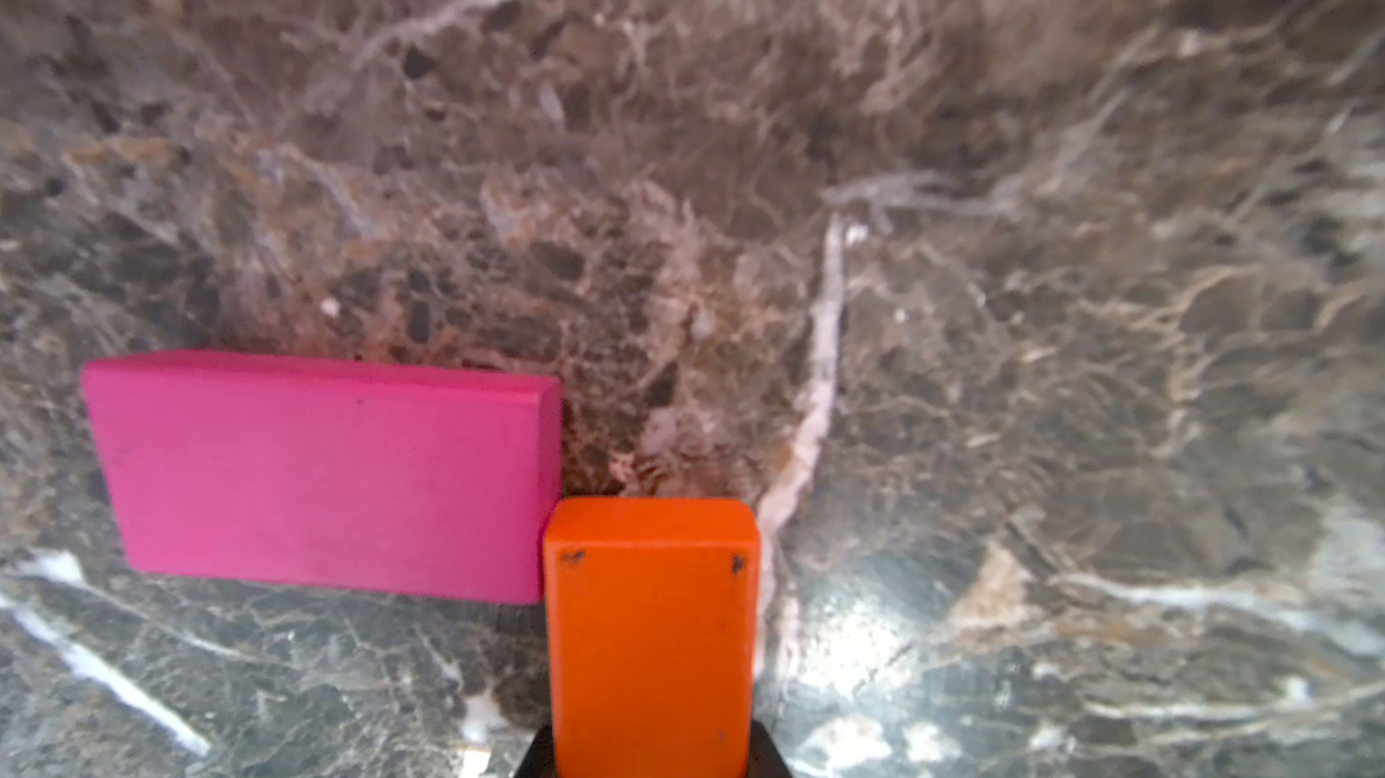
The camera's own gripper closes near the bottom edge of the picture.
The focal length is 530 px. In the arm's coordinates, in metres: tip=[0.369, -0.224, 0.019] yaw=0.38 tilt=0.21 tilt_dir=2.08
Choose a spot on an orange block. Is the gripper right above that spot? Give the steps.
Orange block: pixel (649, 567)
Going straight down, the gripper lands at: (649, 750)
Error right in the image ≈ 0.001 m
Error up in the image ≈ 0.042 m
Image right, in the arm's axes = (cos(yaw), sin(yaw)) = (cos(0.38), sin(0.38)) = (0.929, 0.371)
Image up, in the arm's axes = (-sin(yaw), cos(yaw)) = (-0.371, 0.929)
Move = error right * image right + error up * image up = 0.001 * (0.929, 0.371) + 0.042 * (-0.371, 0.929) = (-0.015, 0.039) m
New position = tip + move = (0.369, -0.224) + (-0.015, 0.039) = (0.354, -0.185) m
Distance to move = sqrt((-0.015)^2 + 0.039^2) = 0.042 m
Lined up (within 0.02 m)? 0.042 >= 0.02, so no
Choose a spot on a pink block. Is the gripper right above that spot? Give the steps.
Pink block: pixel (285, 469)
Going straight down, the gripper lands at: (649, 750)
Error right in the image ≈ -0.048 m
Error up in the image ≈ 0.053 m
Image right, in the arm's axes = (cos(yaw), sin(yaw)) = (cos(0.38), sin(0.38)) = (0.929, 0.371)
Image up, in the arm's axes = (-sin(yaw), cos(yaw)) = (-0.371, 0.929)
Move = error right * image right + error up * image up = -0.048 * (0.929, 0.371) + 0.053 * (-0.371, 0.929) = (-0.064, 0.031) m
New position = tip + move = (0.369, -0.224) + (-0.064, 0.031) = (0.305, -0.193) m
Distance to move = sqrt((-0.064)^2 + 0.031^2) = 0.071 m
Lined up (within 0.02 m)? 0.071 >= 0.02, so no
